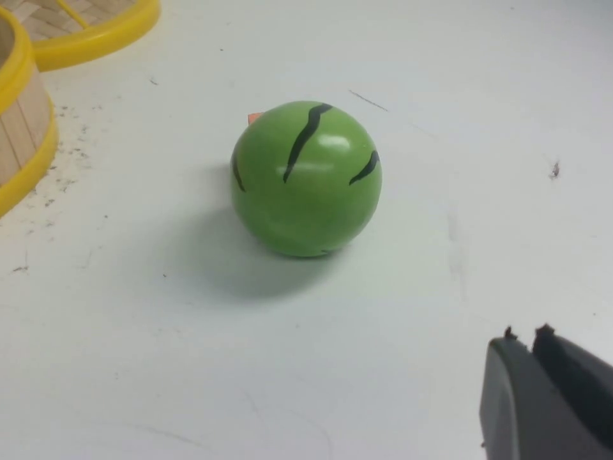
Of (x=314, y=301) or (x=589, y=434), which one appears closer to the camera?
(x=589, y=434)

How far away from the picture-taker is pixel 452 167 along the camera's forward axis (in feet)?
1.179

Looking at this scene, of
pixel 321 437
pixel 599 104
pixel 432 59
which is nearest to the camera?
pixel 321 437

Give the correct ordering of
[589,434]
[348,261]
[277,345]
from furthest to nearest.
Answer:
[348,261] → [277,345] → [589,434]

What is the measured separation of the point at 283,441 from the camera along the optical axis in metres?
0.225

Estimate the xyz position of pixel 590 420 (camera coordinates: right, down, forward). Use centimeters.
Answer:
(4.1, 2.8, 8.5)

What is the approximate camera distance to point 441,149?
374mm

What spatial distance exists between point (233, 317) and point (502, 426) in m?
0.196

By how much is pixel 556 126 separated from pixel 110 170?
0.292m

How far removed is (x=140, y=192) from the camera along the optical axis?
34.0cm

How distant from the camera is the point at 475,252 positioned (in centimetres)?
30.4

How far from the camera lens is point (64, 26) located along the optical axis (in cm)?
46.3

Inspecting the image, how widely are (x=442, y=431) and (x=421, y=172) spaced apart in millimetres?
172

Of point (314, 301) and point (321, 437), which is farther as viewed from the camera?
point (314, 301)

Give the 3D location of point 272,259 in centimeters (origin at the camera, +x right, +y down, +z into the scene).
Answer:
(-1.8, 1.5, 30.0)

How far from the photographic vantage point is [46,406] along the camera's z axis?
0.775 feet

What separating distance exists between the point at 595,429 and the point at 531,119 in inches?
13.88

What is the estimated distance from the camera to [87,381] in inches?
9.64

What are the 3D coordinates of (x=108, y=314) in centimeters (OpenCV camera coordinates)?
(-9.4, 4.0, 27.2)

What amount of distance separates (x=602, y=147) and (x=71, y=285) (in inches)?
12.89

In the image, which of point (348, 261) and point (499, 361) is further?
point (348, 261)

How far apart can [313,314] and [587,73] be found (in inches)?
12.55

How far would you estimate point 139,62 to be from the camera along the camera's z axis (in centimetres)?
46.4
